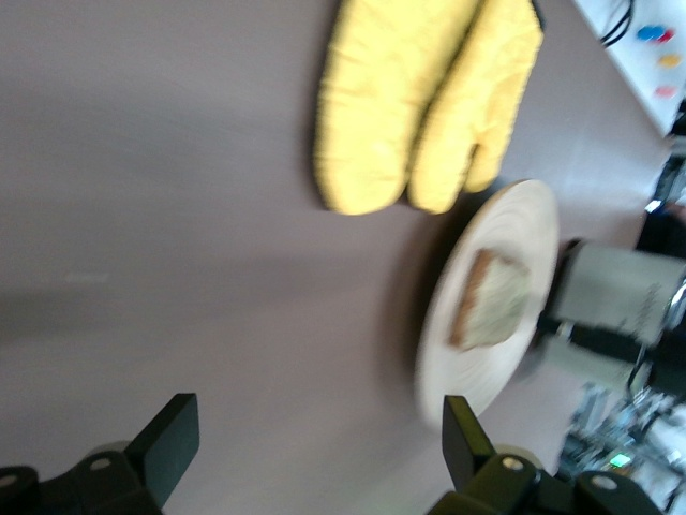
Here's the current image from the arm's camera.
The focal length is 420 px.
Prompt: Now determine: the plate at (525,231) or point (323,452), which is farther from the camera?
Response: the plate at (525,231)

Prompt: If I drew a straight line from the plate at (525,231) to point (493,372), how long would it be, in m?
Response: 0.234 m

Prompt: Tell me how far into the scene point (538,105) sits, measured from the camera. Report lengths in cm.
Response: 50.3 cm

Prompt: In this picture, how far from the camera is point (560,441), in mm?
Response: 1310 mm

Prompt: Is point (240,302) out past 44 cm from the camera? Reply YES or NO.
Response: NO

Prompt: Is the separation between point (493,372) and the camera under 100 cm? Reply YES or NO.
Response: YES

